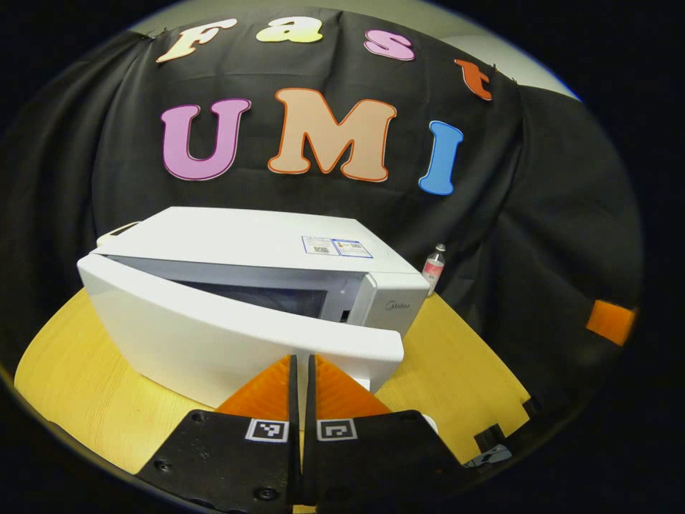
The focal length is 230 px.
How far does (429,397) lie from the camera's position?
1.069 feet

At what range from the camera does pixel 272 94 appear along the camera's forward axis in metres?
0.46

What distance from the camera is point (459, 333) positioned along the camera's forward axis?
1.717 feet

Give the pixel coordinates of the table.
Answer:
(75, 385)

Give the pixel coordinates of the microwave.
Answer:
(247,285)

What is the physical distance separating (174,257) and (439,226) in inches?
29.09

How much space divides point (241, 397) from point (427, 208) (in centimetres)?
75.8

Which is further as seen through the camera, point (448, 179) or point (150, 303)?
point (448, 179)

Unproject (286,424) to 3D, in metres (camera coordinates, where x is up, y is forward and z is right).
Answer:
(-0.072, 0.062, -0.017)

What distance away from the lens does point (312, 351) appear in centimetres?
13.0

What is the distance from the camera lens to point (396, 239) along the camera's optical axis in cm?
74.0

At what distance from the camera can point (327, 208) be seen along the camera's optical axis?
0.65m

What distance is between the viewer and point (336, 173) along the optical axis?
60.8 centimetres

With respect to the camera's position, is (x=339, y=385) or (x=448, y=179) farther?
(x=448, y=179)

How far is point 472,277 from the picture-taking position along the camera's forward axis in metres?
0.89

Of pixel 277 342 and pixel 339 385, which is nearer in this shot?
pixel 339 385

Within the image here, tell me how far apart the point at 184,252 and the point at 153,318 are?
0.09 metres

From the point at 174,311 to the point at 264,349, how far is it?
7.0cm

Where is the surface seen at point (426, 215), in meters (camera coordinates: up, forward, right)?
(0.153, 0.714, 0.283)
